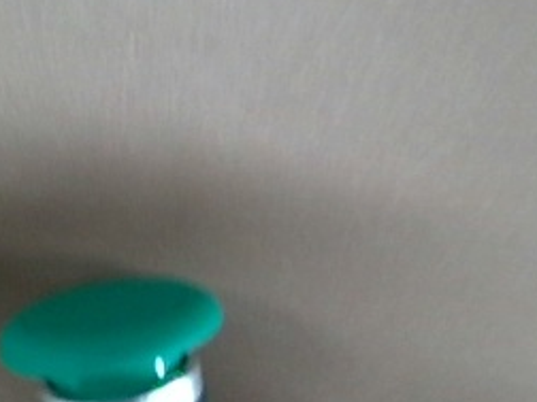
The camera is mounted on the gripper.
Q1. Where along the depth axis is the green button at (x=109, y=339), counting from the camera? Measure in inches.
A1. Around 6 in.

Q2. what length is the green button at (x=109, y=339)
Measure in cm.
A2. Around 4 cm.

